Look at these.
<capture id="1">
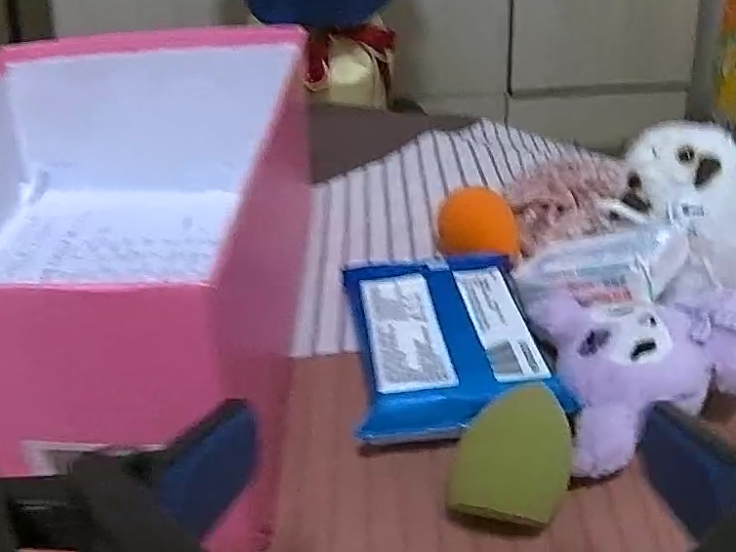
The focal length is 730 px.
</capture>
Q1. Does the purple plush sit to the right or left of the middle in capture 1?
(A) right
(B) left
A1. A

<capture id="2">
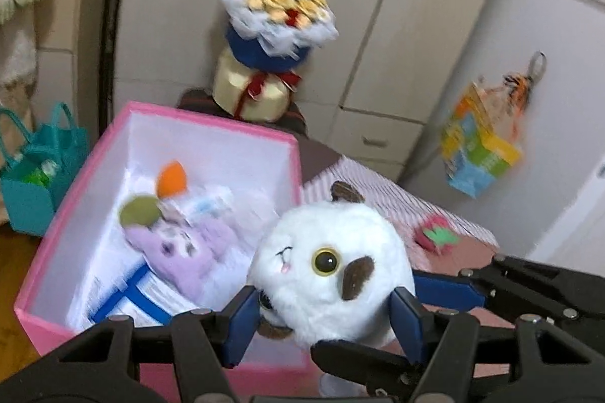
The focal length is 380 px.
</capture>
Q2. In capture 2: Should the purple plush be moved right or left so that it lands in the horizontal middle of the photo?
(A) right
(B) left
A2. A

